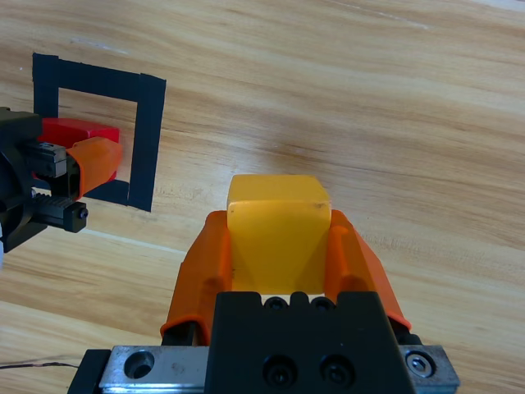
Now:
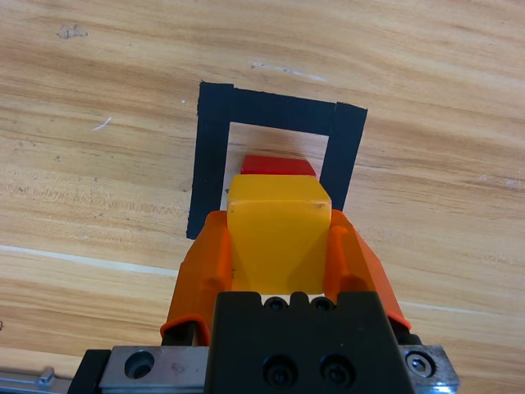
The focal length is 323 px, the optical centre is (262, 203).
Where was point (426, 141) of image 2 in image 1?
[219, 109]
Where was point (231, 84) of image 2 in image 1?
[56, 56]
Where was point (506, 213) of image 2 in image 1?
hidden
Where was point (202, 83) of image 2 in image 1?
[34, 54]
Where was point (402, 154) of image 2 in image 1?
[200, 120]
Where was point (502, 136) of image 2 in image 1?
[285, 107]
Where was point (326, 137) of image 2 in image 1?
[135, 103]
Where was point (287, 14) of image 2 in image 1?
out of view
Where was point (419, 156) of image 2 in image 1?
[215, 122]
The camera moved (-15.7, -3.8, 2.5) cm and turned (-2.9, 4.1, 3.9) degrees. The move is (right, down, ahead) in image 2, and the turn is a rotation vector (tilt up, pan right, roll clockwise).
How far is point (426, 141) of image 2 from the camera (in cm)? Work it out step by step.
In image 1: (219, 109)
Lens distortion: small
Corrected for the turn = (219, 109) rotated by (2.9, -4.1, -3.9) degrees = (187, 94)
Parallax in x = 187 - 426 = -239 px
Pixels from centre = 187 - 262 = -75 px
Depth = (focal length * move right - pixels from centre * move ahead) / parallax = (323 * (-15.7) - (-75) * 2.5) / (-239) = (-5071.1 - (-187.5)) / (-239) = -4883.6 / (-239) = 20.4 cm
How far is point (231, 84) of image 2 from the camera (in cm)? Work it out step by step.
In image 1: (56, 56)
Lens distortion: small
Corrected for the turn = (56, 56) rotated by (2.9, -4.1, -3.9) degrees = (5, 44)
Parallax in x = 5 - 231 = -226 px
Pixels from centre = 5 - 262 = -257 px
Depth = (focal length * move right - pixels from centre * move ahead) / parallax = (323 * (-15.7) - (-257) * 2.5) / (-226) = (-5071.1 - (-642.5)) / (-226) = -4428.6 / (-226) = 19.6 cm
